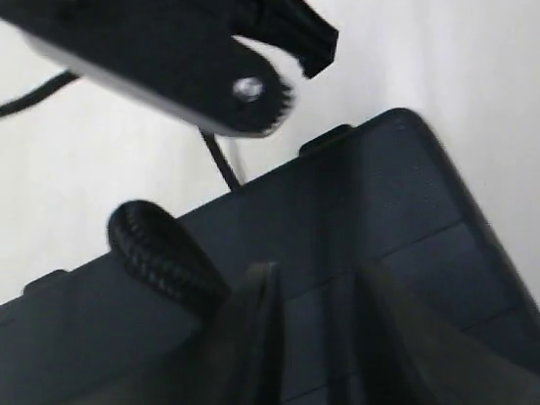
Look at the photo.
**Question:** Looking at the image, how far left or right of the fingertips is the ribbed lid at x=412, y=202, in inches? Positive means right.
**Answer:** 1.7

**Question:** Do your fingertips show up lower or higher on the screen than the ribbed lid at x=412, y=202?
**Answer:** lower

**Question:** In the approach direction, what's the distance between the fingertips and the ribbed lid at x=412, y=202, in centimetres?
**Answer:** 9.8

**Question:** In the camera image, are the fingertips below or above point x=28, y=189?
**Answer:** below

